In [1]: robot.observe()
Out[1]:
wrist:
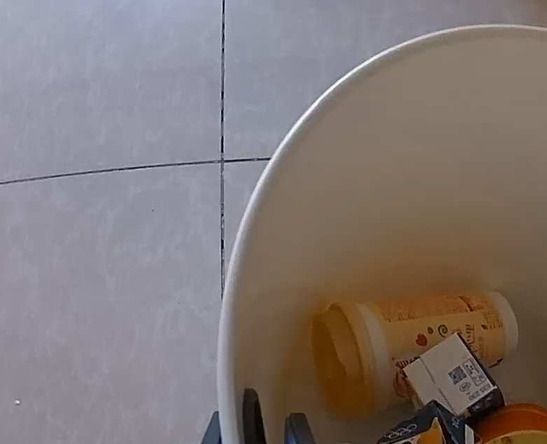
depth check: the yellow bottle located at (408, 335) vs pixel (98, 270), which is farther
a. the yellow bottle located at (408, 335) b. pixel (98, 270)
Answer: b.
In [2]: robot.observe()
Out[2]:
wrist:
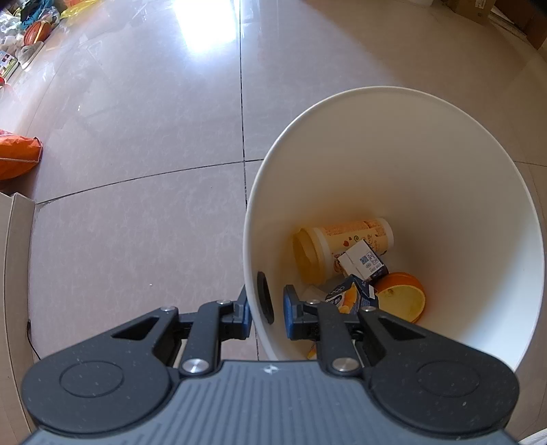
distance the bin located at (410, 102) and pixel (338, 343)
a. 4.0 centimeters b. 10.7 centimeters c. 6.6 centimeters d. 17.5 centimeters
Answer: d.
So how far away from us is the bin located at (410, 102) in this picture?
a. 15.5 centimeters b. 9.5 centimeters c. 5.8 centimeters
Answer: a.
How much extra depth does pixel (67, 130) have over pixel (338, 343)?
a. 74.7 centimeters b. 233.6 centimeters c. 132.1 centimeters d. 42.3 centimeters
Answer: d.
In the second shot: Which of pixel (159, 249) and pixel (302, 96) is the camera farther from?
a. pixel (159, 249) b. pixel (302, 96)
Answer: b.
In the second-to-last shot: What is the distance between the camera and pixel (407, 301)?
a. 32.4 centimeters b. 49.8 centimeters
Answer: a.
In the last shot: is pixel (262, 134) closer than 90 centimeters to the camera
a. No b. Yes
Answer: b.
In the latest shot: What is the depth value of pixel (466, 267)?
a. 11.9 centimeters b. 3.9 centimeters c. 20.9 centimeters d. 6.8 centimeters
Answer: c.
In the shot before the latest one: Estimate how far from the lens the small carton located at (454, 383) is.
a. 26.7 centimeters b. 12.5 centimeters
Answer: a.
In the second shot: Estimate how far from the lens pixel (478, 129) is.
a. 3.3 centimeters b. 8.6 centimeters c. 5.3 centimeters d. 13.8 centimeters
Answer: d.
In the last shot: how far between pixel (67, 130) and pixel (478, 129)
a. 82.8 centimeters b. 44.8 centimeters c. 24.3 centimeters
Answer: a.
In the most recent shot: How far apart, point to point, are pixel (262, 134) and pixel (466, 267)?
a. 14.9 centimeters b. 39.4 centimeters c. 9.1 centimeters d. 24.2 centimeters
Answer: b.
